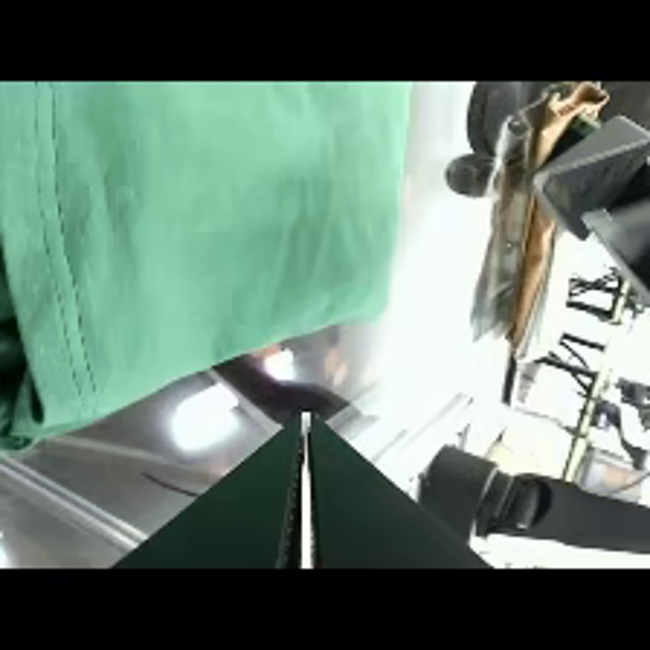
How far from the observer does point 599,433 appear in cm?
291.8

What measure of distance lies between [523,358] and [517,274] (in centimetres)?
14.4

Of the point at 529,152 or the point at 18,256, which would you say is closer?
the point at 18,256

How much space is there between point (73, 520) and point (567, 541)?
0.59 meters

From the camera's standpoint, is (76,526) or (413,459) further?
(413,459)

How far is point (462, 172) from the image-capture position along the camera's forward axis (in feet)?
2.26

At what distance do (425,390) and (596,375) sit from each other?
89.95 inches

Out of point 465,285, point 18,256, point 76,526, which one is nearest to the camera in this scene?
point 18,256

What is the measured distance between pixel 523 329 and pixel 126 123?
0.86 metres

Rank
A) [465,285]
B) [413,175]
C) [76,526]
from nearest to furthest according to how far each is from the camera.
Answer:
[76,526] < [413,175] < [465,285]

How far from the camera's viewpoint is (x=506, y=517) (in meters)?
0.79

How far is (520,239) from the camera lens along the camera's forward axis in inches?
37.52

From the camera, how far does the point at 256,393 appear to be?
0.47 meters

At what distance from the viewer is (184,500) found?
436 millimetres

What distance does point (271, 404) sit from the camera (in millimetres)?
497

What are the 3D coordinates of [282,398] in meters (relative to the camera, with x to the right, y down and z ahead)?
(-0.015, 0.046, 0.509)

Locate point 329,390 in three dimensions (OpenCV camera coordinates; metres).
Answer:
(0.022, 0.045, 0.576)

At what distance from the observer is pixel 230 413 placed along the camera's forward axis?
0.45 meters

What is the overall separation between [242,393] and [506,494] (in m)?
0.46

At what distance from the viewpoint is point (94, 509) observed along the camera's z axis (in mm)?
364

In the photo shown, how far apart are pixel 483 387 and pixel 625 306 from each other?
178.0cm

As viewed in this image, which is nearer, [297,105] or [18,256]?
[18,256]

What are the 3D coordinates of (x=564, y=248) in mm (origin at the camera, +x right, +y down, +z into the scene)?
(363, -122, 968)
